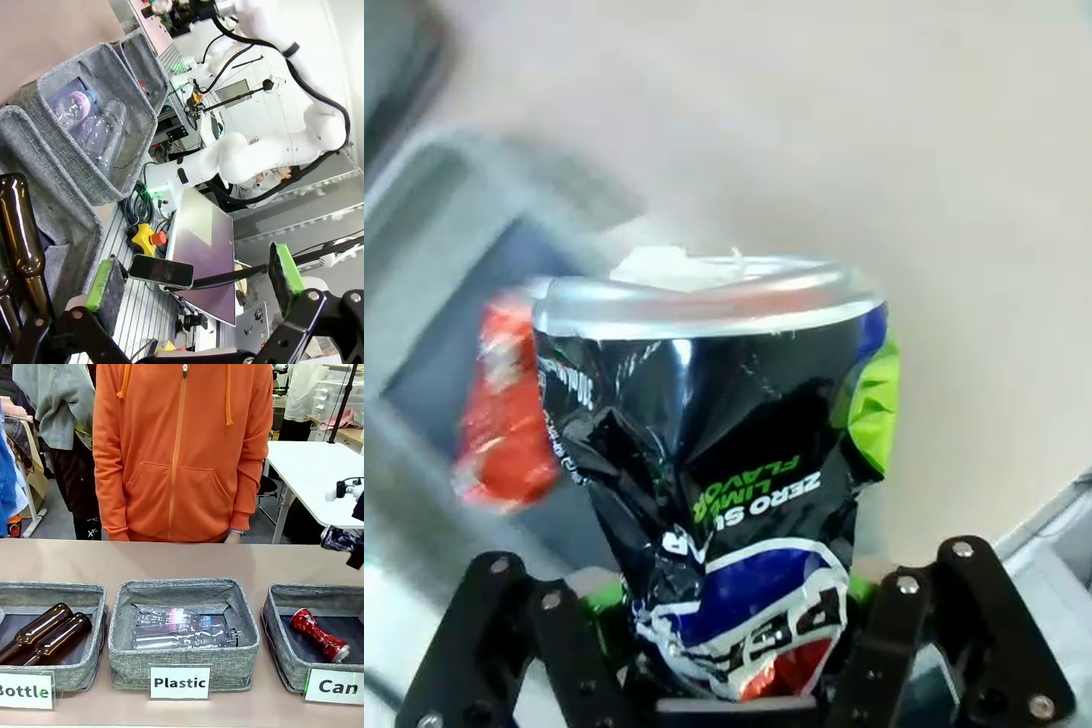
Input: Which is further into the scene, pixel <1072, 108> or pixel <692, 452>?
Output: Pixel <1072, 108>
Input: Which is further into the scene, pixel <472, 238> or pixel <615, 288>?
Output: Pixel <472, 238>
Input: Which is further into the scene, pixel <868, 179> or pixel <831, 387>?
Output: Pixel <868, 179>
Input: Could you estimate how far the dark can seen at <716, 491> is from the camera?
Output: 3.3 in
Input: What's the depth to pixel <690, 597>?
Output: 3.5 in
Input: Taking depth into account, what's the distance between the dark can seen at <716, 491> and pixel <472, 238>?
Output: 9.7 in
